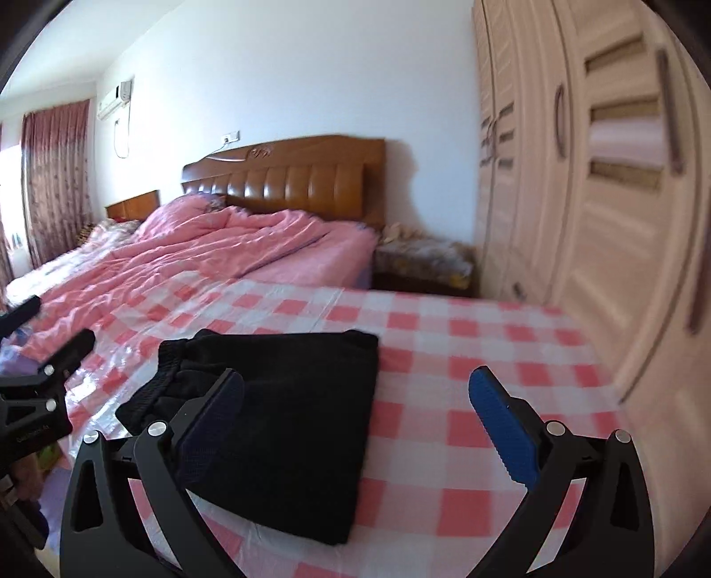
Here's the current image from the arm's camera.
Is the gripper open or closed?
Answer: It is open.
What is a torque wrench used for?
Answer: It is used to tighten bolts or nuts to a set amount of turning force.
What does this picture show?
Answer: A black gripper is held over a red and white checked surface with a piece of folded black fabric on it, in a bedroom with a pink-covered bed and a tall cream wardrobe.
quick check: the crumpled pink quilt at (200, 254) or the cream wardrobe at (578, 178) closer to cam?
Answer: the cream wardrobe
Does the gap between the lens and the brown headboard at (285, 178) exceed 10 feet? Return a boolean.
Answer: false
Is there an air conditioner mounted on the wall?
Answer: Yes, there is.
